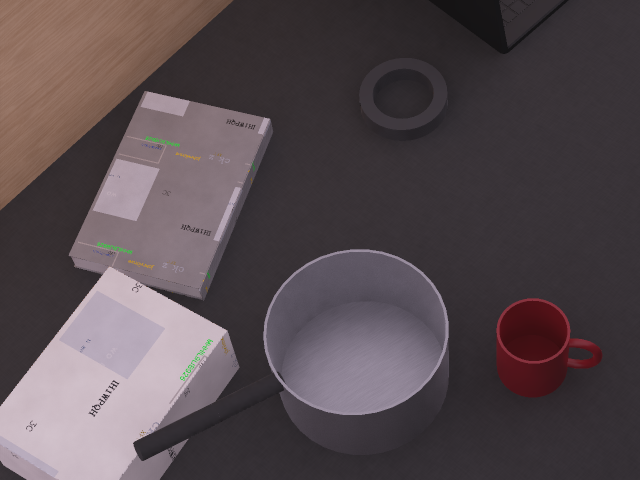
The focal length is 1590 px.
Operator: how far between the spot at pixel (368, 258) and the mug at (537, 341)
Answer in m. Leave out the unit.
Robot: 0.22
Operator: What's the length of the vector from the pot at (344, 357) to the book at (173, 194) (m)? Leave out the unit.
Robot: 0.30
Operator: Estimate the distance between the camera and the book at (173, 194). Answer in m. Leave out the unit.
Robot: 1.92
